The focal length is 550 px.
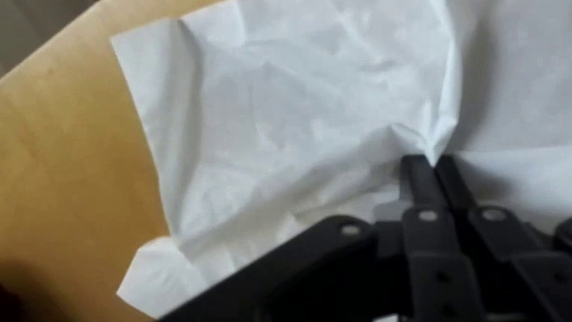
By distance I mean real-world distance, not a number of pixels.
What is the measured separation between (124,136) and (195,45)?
1.68 inches

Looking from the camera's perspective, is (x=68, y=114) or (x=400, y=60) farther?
(x=68, y=114)

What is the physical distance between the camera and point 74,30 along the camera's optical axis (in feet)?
0.593

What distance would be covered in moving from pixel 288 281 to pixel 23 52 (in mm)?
793

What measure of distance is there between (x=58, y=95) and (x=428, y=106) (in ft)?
0.398

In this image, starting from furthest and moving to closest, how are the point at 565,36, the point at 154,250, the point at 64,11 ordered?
the point at 64,11, the point at 154,250, the point at 565,36

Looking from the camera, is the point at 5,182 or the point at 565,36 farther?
the point at 5,182

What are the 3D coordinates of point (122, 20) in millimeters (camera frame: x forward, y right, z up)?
(177, -52, 45)

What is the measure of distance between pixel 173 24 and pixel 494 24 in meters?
0.092

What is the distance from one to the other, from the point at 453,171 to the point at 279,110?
0.054 meters

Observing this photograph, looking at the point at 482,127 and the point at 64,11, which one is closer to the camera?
the point at 482,127

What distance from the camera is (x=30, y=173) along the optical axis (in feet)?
0.648

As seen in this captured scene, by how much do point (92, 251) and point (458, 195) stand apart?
0.131m

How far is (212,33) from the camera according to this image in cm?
16.4

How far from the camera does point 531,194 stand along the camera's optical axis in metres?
0.148

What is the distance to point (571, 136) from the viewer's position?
146mm

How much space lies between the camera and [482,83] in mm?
147

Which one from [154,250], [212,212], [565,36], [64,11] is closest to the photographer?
[565,36]

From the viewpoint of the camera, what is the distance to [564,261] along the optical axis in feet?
0.325

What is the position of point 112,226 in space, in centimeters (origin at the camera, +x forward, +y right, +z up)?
(19.7, -6.0, -2.3)

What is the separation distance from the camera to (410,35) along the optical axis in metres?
0.149

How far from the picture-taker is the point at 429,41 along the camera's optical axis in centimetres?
14.8

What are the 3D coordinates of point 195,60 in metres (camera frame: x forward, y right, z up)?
(0.166, -0.027, 0.031)
